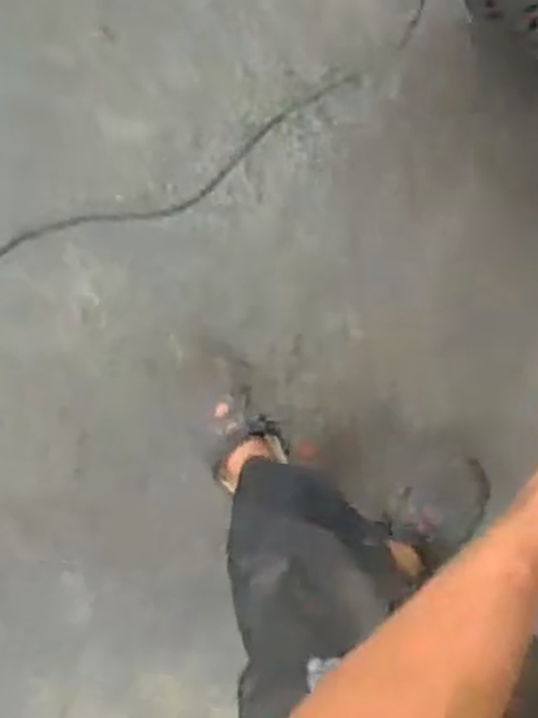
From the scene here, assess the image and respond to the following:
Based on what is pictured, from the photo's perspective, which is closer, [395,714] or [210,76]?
[395,714]

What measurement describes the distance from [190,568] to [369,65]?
752 mm

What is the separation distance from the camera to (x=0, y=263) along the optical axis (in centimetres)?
130.5

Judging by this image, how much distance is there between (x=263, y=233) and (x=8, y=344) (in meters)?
0.392

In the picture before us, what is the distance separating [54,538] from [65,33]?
710 mm

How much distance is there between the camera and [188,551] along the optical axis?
4.301ft

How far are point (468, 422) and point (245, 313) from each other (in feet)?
1.138

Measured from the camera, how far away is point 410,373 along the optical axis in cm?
130.2

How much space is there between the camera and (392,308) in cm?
130.7

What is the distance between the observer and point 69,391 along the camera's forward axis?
1283mm

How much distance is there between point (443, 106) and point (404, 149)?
78 mm

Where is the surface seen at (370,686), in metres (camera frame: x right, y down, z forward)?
(0.045, 0.145, 0.413)

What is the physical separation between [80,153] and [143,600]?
64.4 cm

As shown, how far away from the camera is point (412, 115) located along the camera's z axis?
49.99 inches

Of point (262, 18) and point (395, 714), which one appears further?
point (262, 18)

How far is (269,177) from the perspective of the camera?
1.302 metres

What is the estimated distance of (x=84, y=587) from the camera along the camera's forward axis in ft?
4.246

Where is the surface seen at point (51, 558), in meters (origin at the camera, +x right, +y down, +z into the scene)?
(-0.300, 0.274, 1.273)

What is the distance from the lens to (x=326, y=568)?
838mm

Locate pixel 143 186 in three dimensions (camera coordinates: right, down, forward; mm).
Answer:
(-178, -245, 1296)
